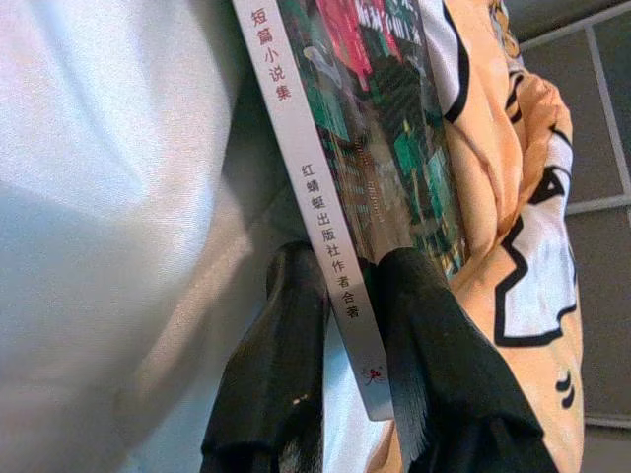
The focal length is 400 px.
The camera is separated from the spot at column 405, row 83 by 16.3 centimetres.
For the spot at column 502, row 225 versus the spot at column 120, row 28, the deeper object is the spot at column 502, row 225.
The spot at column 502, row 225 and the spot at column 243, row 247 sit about 16.6 centimetres from each other.
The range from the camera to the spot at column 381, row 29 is 14.8 centimetres.
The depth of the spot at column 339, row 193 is 9.0 centimetres.
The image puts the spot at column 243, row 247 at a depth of 9.3 centimetres.
